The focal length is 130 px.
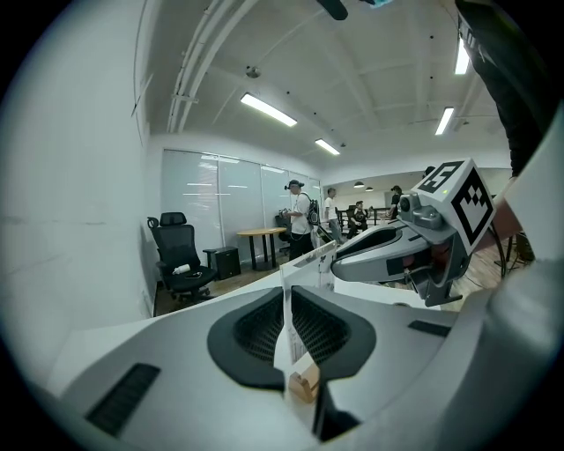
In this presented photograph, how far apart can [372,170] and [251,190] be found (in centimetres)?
415.6

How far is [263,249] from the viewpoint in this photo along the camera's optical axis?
2691 mm

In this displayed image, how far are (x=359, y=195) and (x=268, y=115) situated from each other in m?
4.99

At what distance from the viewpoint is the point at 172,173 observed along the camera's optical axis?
1.72 m

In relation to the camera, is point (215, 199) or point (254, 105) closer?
point (254, 105)

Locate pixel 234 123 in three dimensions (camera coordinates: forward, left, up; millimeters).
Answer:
(2392, 1069, 2251)

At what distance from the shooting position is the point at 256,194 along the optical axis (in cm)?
292.7

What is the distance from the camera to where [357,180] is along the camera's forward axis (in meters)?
4.45

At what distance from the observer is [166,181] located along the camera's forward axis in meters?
1.67

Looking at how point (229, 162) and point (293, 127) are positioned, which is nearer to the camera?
point (229, 162)

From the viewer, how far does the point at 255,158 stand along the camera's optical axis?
2.87m

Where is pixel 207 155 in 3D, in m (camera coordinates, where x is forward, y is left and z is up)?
(2.122, 1.425, 1.333)

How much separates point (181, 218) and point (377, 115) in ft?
16.26

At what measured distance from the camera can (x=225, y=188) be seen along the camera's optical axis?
2.42 metres

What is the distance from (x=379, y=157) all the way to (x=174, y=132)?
5616 mm

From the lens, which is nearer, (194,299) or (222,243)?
(194,299)

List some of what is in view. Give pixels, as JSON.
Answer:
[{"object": "thin white printed card", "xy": [289, 326]}]

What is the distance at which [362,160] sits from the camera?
161.00 inches
